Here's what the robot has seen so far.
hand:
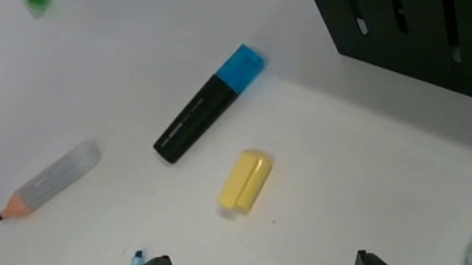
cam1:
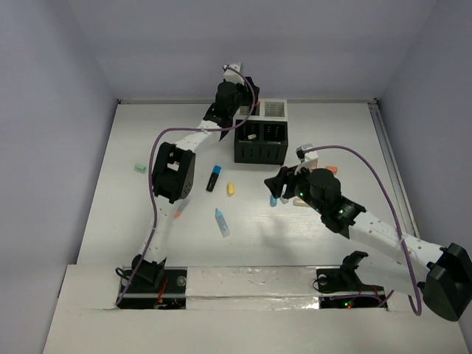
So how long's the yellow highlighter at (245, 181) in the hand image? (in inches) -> 1.9
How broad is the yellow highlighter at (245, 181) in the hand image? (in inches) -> 0.9
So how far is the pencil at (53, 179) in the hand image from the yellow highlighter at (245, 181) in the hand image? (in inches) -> 7.0
